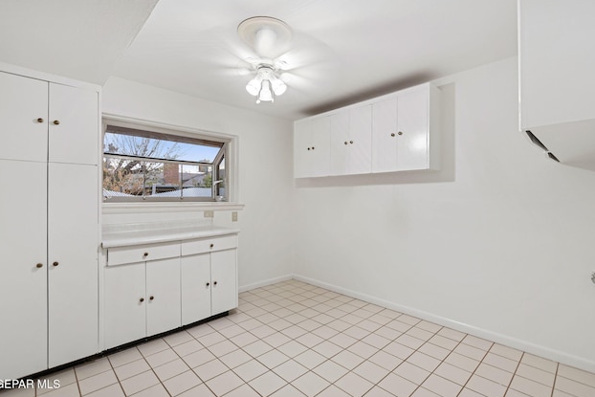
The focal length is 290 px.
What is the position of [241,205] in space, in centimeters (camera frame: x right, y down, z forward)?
(-72, 9, 372)

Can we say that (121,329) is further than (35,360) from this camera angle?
Yes

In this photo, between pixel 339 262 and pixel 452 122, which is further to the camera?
pixel 339 262

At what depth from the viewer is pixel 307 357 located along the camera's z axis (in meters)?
2.23

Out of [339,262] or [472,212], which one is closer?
[472,212]

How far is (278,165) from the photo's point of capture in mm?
4197

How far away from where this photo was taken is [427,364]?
2114 mm

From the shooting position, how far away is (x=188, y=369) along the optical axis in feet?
6.77

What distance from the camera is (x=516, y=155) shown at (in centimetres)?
235

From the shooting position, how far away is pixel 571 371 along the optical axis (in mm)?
2026

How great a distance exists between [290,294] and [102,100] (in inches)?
115

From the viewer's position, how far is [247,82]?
2.91 meters

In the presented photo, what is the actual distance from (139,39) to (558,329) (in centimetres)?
380

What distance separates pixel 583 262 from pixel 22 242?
3.86 metres

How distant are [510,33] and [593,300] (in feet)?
6.50

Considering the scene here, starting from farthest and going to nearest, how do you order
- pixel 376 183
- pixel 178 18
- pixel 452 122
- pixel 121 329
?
1. pixel 376 183
2. pixel 452 122
3. pixel 121 329
4. pixel 178 18

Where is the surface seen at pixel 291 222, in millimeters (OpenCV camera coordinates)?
(-94, 365, 4368)

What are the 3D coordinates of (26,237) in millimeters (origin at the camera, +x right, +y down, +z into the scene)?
(-1755, 254, 1867)

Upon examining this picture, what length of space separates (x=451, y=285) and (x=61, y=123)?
3.45 meters

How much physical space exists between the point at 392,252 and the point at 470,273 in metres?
0.77

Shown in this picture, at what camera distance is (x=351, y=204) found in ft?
11.8

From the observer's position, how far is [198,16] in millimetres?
1824

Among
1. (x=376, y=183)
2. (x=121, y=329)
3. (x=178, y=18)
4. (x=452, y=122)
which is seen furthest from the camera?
(x=376, y=183)
